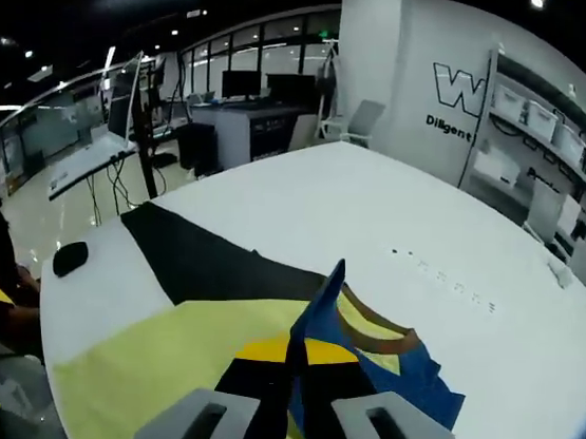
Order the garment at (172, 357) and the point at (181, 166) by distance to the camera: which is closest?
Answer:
the garment at (172, 357)
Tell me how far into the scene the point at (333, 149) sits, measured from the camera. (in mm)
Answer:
851 mm
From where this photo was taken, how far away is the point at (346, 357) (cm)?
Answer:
8.0 cm
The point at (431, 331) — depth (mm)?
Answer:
234 mm
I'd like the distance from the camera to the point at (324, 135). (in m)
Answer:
2.373 m
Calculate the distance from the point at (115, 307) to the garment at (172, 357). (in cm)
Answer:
12.6 cm
